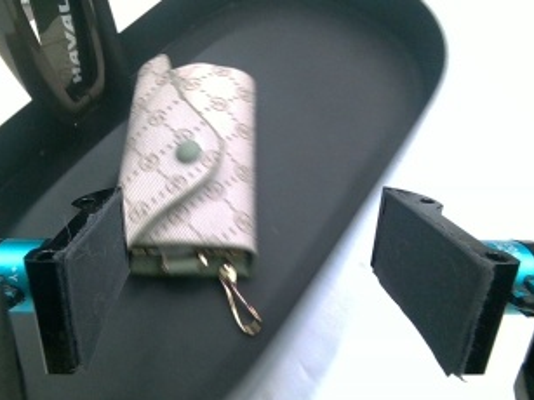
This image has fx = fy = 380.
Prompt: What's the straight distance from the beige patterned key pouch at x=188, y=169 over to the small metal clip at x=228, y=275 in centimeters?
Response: 4.8

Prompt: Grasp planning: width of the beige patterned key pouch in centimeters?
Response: 5.8

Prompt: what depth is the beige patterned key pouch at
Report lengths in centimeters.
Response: 15.6

